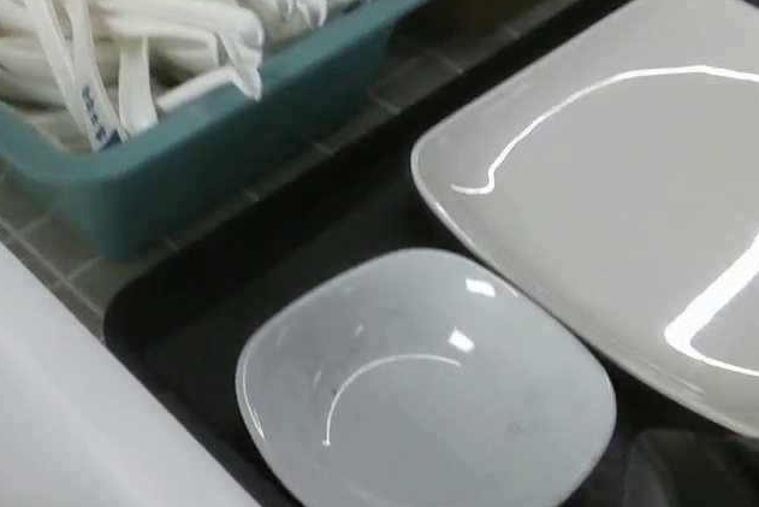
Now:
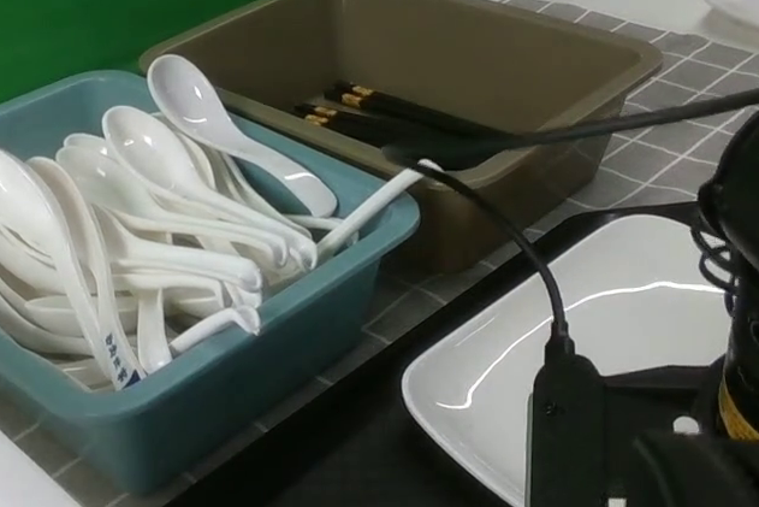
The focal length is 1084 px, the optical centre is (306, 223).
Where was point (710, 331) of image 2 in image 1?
[748, 128]
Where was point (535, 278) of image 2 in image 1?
[564, 50]
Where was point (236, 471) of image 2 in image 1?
[222, 244]
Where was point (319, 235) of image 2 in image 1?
out of view
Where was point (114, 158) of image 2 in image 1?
out of view
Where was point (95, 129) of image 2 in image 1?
out of view
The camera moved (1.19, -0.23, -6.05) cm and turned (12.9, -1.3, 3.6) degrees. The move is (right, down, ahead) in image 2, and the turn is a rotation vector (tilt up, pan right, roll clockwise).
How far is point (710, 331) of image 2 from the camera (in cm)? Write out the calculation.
Match in image 1: (748, 128)
Lens distortion: small
Corrected for the turn = (748, 128) rotated by (-12.9, 1.3, -3.6) degrees = (779, 344)
Disparity in x = 779 - 710 = 69 px
Pixels from centre = 779 - 306 = 473 px
Depth = (focal length · move right - pixels from centre · move ahead) / disparity = (1084 · 1.19 - 473 · (-6.05)) / 69 = (1289.96 - (-2861.65)) / 69 = 4151.61 / 69 = 60.2 cm
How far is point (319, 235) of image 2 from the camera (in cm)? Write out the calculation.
Match in image 1: out of view, so can't triangulate
Estimated depth ≈ 59.5 cm
